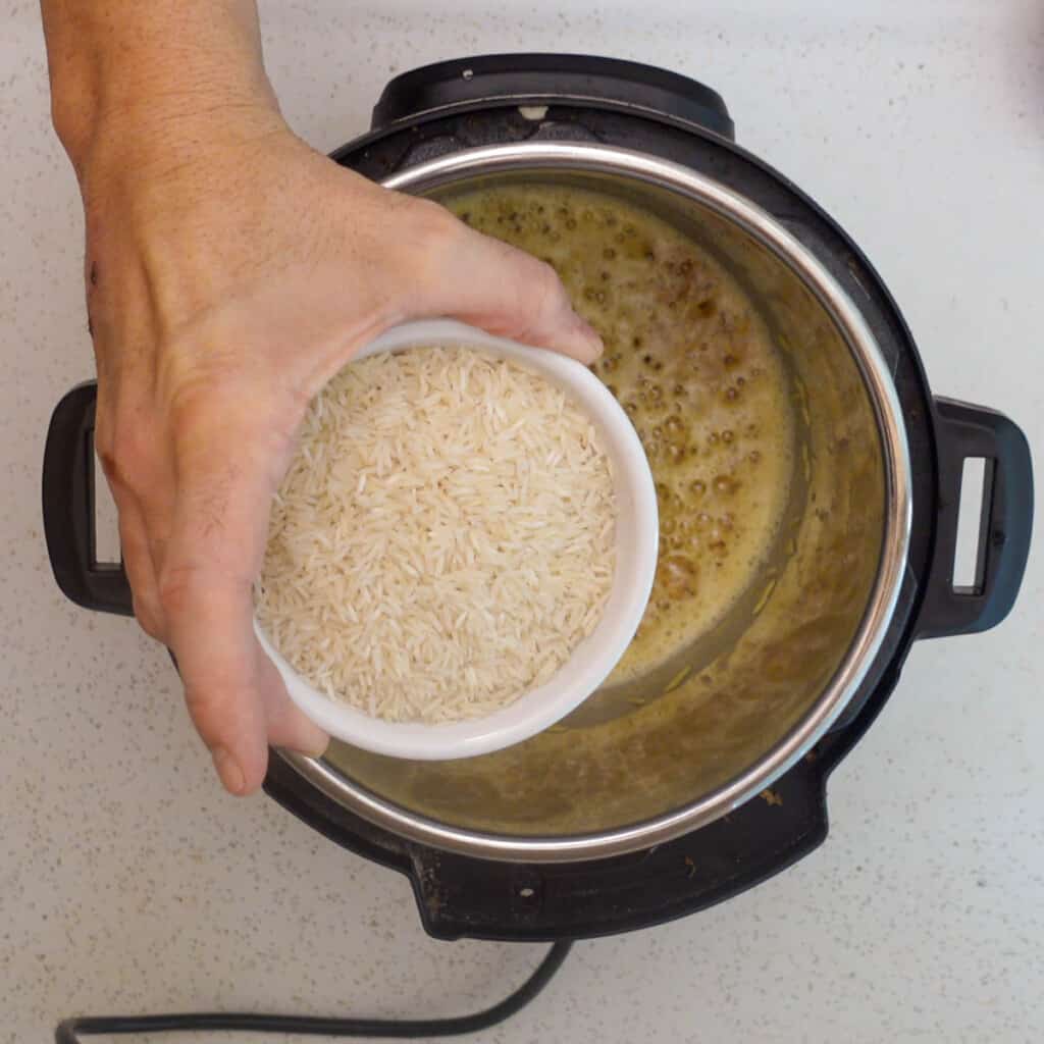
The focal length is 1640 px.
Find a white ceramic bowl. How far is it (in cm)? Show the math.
Position in the image: (590, 648)
Opposite edges: (446, 758), (599, 382)
Span in the image = √((599 − 446)² + (758 − 382)²) = 406 px
True span ≈ 12.4 cm
Depth = focal length × true span ÷ span in the image = 1640 × 12.4 ÷ 406 = 50.1 cm
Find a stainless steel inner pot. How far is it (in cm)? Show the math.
Position in the image: (758, 644)
Opposite edges: (585, 858), (799, 248)
Span in the image = √((799 − 585)² + (858 − 248)²) = 646 px
True span ≈ 21.2 cm
Depth = focal length × true span ÷ span in the image = 1640 × 21.2 ÷ 646 = 53.8 cm
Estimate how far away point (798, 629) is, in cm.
56.1
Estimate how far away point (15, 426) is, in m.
0.59
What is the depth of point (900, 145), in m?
0.58
